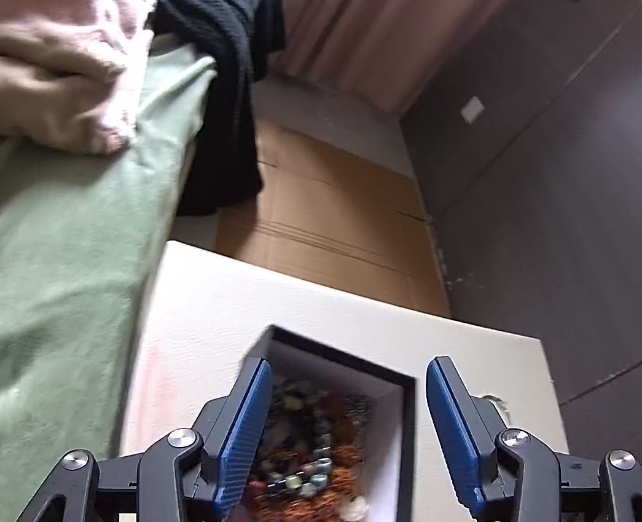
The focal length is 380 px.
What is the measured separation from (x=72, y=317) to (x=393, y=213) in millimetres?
1110

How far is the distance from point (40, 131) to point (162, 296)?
17.8 cm

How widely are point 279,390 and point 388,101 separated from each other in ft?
5.075

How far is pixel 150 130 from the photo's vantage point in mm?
335

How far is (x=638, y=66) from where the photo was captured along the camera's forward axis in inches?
23.18

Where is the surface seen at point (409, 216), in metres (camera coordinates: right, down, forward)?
(0.299, -0.151, 1.255)

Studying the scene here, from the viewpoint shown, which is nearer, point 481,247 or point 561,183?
point 561,183

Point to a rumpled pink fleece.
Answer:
(0, 24)

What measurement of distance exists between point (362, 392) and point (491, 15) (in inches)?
60.77

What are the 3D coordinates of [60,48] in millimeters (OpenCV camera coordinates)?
(-226, -180, 228)

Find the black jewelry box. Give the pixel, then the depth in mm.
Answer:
(405, 455), 200 mm

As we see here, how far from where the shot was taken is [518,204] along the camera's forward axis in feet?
3.006

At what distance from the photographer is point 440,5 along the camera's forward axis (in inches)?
45.19

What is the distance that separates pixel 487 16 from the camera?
1166 millimetres

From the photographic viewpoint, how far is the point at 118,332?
225 millimetres

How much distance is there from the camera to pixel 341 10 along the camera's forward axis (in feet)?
3.919

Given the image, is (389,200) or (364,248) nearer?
(364,248)

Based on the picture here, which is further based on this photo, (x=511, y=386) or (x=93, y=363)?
(x=511, y=386)

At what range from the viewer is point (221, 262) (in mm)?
281
